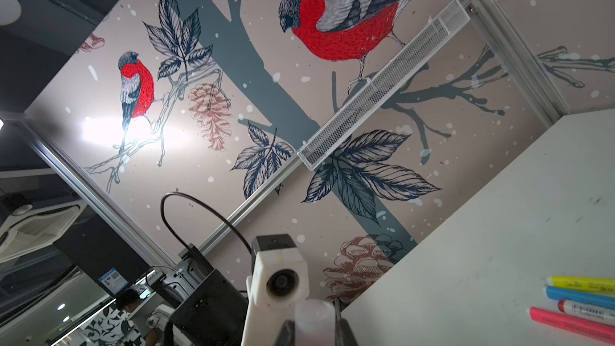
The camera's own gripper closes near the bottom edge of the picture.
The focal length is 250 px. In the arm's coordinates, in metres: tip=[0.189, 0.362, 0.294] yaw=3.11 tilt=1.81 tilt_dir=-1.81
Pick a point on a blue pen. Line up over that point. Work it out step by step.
Blue pen: pixel (559, 294)
Where the gripper would land: (312, 331)
Error right in the picture ≈ 0.176 m
Error up in the picture ≈ 0.192 m
Picture right, in the arm's axes = (cos(yaw), sin(yaw)) = (cos(3.11), sin(3.11)) = (-1.000, 0.032)
Picture up, in the arm's axes = (-sin(yaw), cos(yaw)) = (-0.032, -1.000)
Move = error right × picture right + error up × picture up = 0.176 × (-1.000, 0.032) + 0.192 × (-0.032, -1.000) = (-0.182, -0.186) m
Target = tip + move = (0.189, 0.362) + (-0.182, -0.186) = (0.007, 0.176) m
Length of the move = √((-0.182)² + (-0.186)²) = 0.260 m
Lined up already (within 0.02 m)? 0.260 ≥ 0.02, so no
